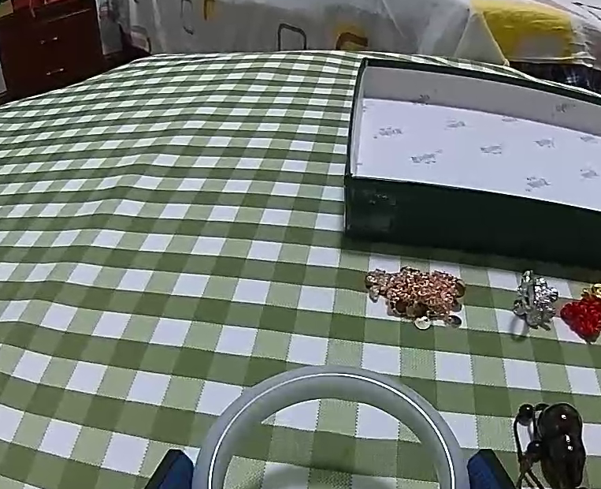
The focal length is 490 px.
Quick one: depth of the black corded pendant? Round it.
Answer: 0.14 metres.
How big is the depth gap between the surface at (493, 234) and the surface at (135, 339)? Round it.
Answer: 0.03 metres.
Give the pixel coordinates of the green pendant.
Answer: Green pendant not found.
